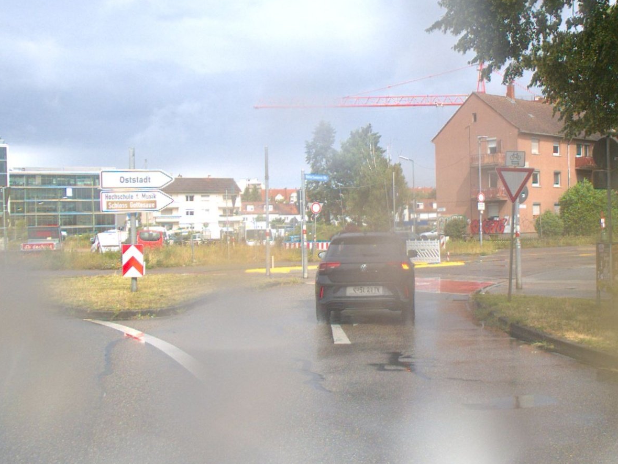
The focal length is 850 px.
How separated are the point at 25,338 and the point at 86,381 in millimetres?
1680

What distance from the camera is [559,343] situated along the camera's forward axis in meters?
11.3

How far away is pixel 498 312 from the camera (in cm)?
1480

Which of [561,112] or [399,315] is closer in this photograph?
[399,315]

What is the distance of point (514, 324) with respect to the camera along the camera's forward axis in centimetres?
1347

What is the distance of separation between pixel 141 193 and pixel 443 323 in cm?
966

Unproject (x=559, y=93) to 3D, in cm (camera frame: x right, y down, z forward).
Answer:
(477, -252, 1577)

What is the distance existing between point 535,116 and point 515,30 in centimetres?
418

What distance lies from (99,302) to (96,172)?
390 cm

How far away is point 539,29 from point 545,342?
5668 millimetres

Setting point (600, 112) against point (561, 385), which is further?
point (600, 112)

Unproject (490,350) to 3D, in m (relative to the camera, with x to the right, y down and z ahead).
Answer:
(2.36, 1.47, 10.82)

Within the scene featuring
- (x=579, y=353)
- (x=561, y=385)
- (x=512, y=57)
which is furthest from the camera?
(x=512, y=57)

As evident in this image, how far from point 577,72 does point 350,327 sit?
5645 millimetres

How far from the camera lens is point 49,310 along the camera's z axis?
1938 cm

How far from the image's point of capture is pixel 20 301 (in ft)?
68.5

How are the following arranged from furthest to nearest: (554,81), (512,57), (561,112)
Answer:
1. (561,112)
2. (554,81)
3. (512,57)

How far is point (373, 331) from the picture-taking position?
46.2 feet

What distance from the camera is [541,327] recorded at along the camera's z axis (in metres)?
12.5

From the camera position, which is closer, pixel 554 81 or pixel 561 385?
pixel 561 385

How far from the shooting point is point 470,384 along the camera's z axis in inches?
335

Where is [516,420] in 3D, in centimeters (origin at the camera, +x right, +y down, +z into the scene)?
(434, 377, 1742)

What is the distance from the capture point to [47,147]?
20.6m
